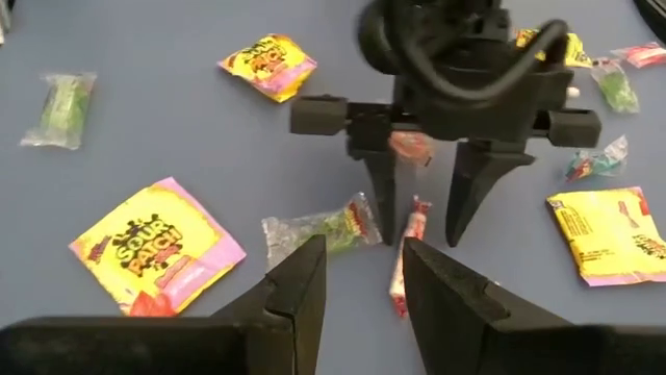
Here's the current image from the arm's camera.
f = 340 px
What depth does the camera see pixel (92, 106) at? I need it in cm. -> 27.1 centimetres
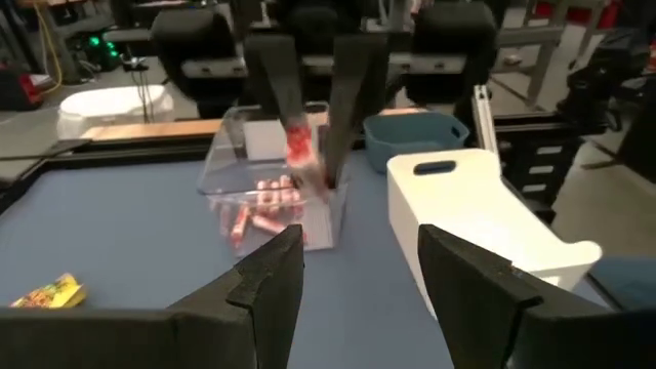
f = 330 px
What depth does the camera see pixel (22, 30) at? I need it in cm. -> 334.1 centimetres
